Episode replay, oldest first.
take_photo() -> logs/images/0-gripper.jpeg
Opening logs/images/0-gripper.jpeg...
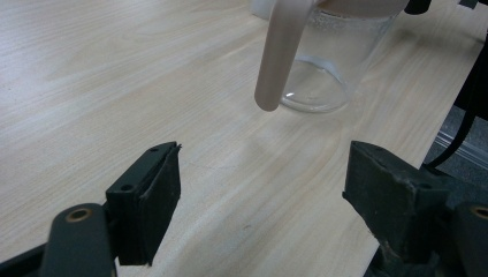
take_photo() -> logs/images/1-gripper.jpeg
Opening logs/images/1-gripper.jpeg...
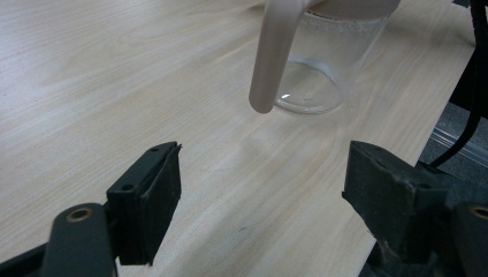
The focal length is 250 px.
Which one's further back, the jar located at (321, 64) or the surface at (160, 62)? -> surface at (160, 62)
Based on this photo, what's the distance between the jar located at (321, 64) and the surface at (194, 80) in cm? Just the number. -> 10.4
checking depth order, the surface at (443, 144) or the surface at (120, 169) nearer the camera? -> surface at (120, 169)
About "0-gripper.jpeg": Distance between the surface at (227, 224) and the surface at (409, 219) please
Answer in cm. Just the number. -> 9.2
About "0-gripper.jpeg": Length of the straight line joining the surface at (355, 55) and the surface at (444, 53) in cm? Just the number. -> 19.7
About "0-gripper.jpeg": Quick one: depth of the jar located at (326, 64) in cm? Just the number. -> 16.3
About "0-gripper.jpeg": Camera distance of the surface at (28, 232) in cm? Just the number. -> 12.3
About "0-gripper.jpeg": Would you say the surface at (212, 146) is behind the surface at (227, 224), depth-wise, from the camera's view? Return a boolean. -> true
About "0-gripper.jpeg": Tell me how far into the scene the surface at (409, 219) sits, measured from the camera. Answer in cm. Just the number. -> 6.5
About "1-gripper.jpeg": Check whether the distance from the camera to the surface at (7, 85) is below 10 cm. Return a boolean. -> false
